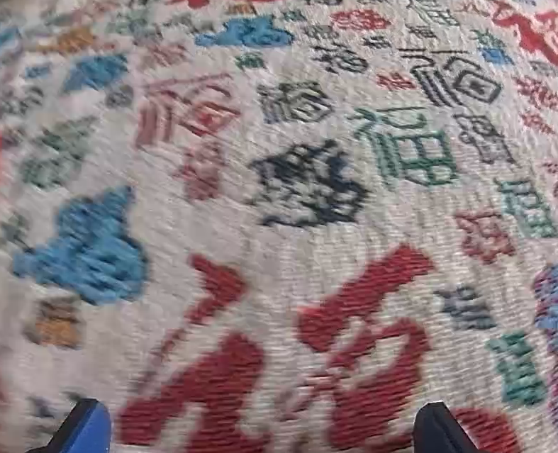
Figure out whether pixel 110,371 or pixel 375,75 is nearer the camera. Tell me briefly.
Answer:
That's pixel 110,371.
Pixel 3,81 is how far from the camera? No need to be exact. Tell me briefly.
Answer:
Its depth is about 268 millimetres.
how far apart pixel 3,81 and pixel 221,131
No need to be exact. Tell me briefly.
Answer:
Just about 199 millimetres.
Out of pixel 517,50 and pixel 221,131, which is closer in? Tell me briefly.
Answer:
Closer: pixel 221,131
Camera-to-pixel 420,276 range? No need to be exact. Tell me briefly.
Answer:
The camera is 148 millimetres from pixel 420,276.
